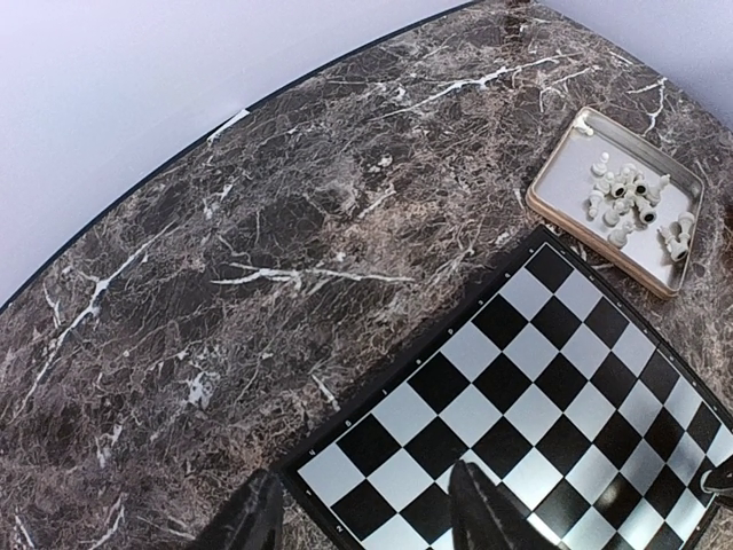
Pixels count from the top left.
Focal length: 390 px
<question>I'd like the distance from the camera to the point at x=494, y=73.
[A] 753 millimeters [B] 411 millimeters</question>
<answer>B</answer>
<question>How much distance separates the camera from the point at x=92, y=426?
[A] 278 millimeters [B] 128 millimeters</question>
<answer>A</answer>
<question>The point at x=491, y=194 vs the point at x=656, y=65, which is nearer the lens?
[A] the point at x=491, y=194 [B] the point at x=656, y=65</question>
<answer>A</answer>
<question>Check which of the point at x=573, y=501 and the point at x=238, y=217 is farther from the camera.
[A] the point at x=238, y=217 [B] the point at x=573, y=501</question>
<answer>A</answer>
